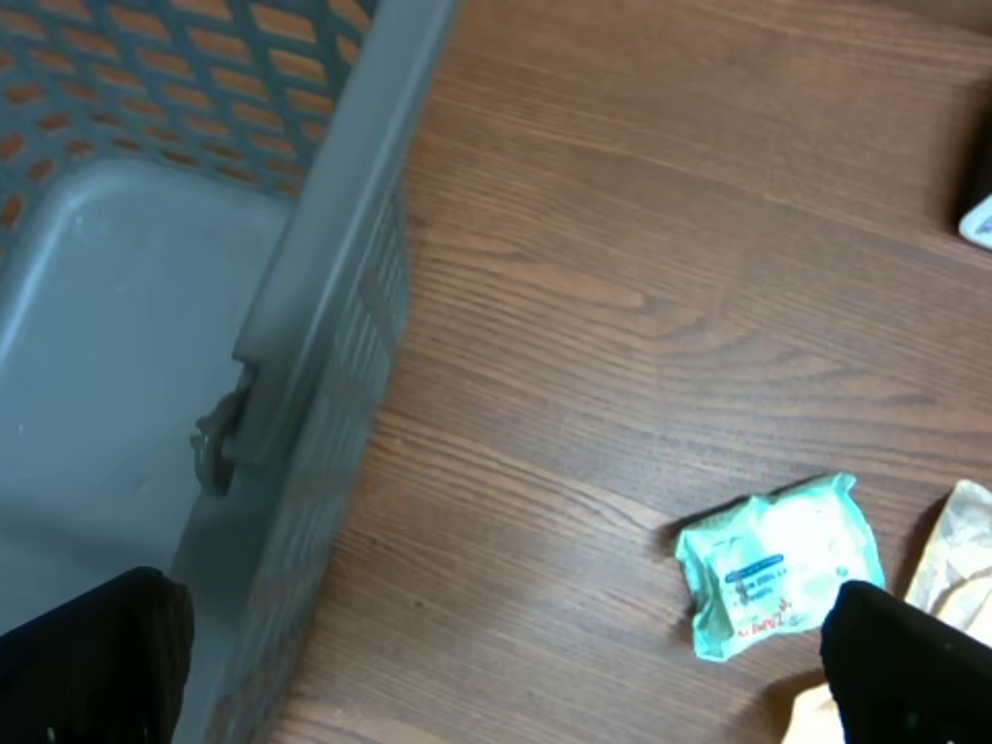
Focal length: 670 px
<question>Are my fingertips within 6 inches of the packet at pixel <771, 554>?</question>
<answer>No.</answer>
<question>If I wanted my jaws lined up with the grey basket at pixel <91, 228>, how far would I slide sideways?</question>
<answer>9.7 inches to the left.</answer>
<question>What forward advance puts the fingertips level with the grey basket at pixel <91, 228>?</question>
<answer>12.9 inches.</answer>
